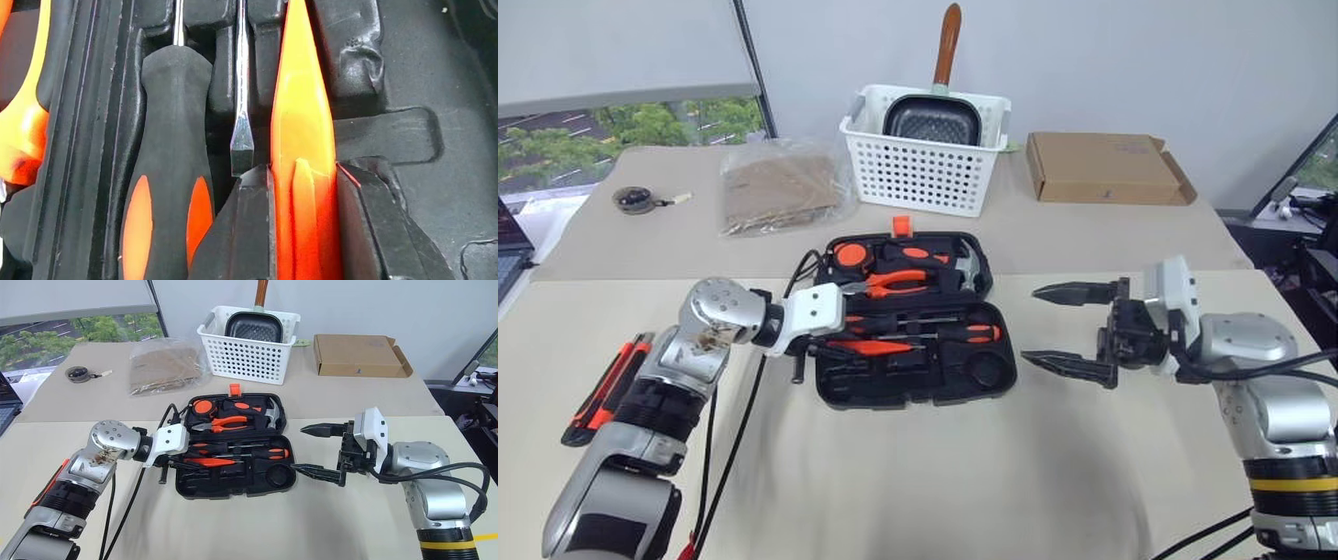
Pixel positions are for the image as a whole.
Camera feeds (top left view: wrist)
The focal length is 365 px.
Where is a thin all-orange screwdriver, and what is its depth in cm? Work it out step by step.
Pixel: (303, 212)
Edges: (273, 179), (336, 177)
Size in pixels = sqrt((336 - 273)**2 + (179 - 177)**2) = 63 px
Physical size ~ 1.5 cm
Distance from the camera = focal length * physical size / size in pixels = 365 * 1.5 / 63 = 8.7 cm
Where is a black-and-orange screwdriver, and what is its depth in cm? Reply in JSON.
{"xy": [164, 212], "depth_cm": 9.5}
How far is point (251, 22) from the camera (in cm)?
12.2
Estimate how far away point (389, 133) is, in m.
0.117
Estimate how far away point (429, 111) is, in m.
0.118
